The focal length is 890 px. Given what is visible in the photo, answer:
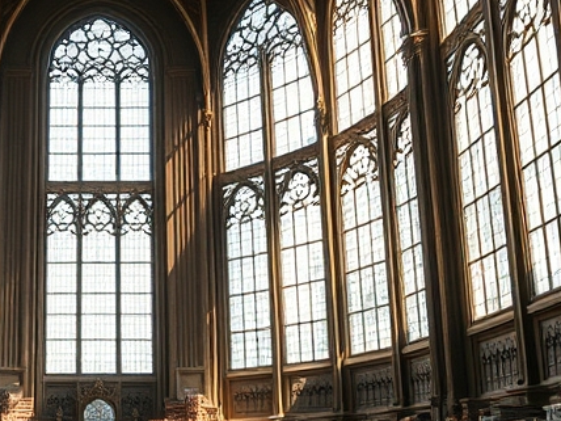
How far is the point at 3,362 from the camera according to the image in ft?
72.5

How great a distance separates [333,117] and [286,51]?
3172 millimetres

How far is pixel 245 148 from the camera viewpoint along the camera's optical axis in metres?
24.6

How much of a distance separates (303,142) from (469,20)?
21.4 feet

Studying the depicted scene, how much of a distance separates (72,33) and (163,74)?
2.96 metres

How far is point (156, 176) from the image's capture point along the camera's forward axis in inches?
979

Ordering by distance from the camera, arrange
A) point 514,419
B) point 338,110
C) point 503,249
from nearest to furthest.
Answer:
point 514,419 → point 503,249 → point 338,110

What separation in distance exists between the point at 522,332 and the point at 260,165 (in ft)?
34.2

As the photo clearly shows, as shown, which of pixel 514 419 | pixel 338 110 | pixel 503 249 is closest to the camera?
pixel 514 419

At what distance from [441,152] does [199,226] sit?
783 centimetres

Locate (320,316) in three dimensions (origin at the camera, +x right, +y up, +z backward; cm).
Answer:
(89, -258, -2204)

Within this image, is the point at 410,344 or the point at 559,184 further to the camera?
the point at 410,344

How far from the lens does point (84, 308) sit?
2353 cm

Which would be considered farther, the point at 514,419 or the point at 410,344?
the point at 410,344

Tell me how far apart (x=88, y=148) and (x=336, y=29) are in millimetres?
7282

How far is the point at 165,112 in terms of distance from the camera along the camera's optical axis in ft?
83.0

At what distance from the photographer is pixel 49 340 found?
2304cm

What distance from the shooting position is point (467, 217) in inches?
700

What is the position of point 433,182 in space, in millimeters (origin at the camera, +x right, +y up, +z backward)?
(2760, 458, -18099)

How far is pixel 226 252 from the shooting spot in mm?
23974

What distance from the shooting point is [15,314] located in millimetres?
22622

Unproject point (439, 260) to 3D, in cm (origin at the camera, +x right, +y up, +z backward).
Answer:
(286, -99, -1772)
